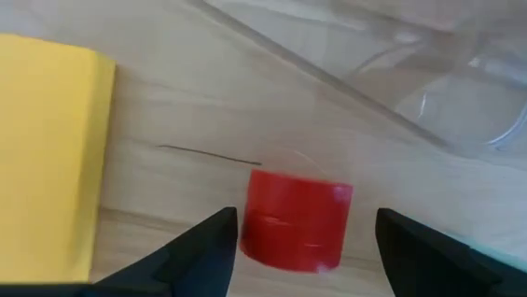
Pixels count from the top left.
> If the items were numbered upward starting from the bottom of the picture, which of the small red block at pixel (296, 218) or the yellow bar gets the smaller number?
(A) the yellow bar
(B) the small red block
B
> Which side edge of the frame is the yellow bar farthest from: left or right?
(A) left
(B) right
B
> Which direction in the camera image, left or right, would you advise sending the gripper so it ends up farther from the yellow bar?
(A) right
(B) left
A
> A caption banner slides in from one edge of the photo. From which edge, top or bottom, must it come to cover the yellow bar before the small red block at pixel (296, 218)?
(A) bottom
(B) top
B
